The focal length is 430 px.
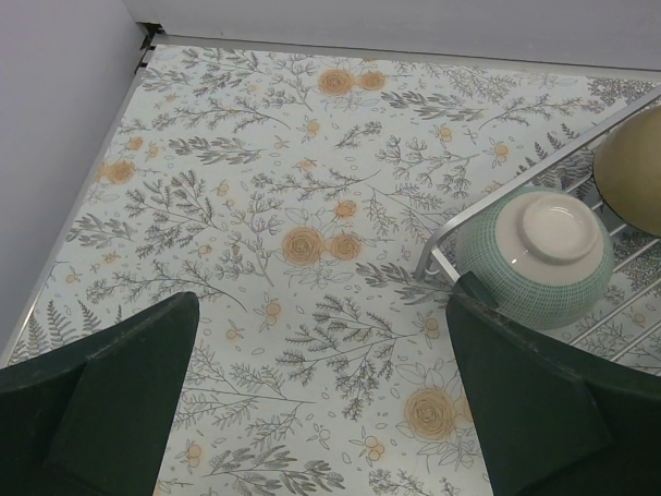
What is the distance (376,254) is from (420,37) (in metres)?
0.28

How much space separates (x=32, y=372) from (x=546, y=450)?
0.331 ft

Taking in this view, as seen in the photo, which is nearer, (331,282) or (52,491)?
(52,491)

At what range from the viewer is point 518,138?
0.43 meters

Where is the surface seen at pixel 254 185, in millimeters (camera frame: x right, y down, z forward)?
(-78, -63, 436)

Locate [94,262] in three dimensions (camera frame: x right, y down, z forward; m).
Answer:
(-0.234, 0.014, 0.417)

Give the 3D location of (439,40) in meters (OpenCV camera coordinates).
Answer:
(0.125, -0.238, 0.492)

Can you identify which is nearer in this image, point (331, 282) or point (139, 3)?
point (331, 282)

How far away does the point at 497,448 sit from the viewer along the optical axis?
108 mm

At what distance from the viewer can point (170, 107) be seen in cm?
49.0

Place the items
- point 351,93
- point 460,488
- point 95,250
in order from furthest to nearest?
point 351,93, point 95,250, point 460,488

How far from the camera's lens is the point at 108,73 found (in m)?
0.52

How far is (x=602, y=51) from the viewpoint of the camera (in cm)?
46.6

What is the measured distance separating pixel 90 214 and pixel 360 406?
334 millimetres

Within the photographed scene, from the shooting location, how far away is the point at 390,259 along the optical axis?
39.1 cm

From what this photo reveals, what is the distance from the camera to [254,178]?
17.32 inches

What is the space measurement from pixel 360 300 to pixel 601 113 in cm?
31.4

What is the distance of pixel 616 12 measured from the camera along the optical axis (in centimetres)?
42.7

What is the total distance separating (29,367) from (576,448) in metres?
0.10

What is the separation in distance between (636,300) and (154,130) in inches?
19.85

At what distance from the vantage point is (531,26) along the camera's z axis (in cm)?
45.7

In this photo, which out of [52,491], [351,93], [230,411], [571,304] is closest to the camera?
[52,491]

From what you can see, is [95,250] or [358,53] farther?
[358,53]
